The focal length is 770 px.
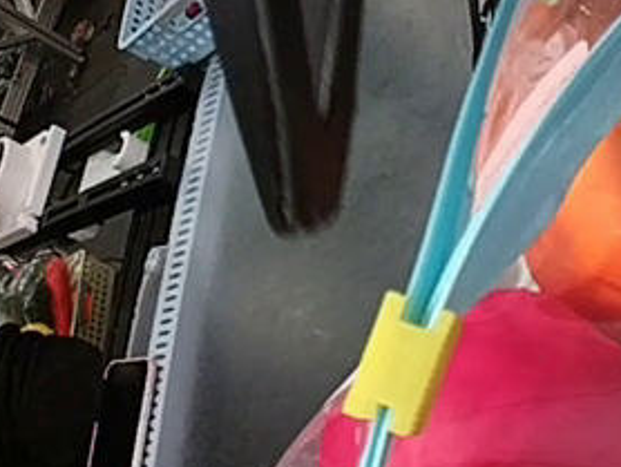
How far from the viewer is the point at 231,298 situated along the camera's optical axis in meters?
0.619

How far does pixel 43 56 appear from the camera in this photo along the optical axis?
11.111 feet

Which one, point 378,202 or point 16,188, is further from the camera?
point 16,188

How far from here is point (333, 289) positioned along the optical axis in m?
0.537

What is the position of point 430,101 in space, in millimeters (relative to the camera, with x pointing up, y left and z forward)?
(94, -85, 536)

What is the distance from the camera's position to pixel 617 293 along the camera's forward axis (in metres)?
0.135

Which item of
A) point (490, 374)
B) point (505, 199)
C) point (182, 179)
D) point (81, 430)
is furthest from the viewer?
point (81, 430)

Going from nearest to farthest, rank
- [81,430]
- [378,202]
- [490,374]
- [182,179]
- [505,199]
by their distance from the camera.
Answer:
[505,199] → [490,374] → [378,202] → [182,179] → [81,430]

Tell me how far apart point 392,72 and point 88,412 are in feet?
1.918

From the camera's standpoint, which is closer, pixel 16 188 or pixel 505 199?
pixel 505 199

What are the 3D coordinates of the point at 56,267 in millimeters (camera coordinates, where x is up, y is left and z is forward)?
(-67, 450, 1317)

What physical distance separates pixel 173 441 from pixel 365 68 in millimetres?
340

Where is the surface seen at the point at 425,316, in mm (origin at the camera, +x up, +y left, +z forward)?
(-9, -13, 84)

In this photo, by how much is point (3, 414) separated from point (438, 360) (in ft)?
3.149

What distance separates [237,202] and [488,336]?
1.815 ft

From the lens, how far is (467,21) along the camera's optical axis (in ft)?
1.762

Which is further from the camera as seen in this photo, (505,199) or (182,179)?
(182,179)

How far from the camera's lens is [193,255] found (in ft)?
2.236

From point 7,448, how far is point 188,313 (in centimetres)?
43.7

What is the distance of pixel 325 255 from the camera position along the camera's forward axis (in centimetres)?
55.6

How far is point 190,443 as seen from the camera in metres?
0.586

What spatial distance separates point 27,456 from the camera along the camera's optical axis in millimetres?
912

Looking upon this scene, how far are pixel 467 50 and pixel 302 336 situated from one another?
0.769 feet
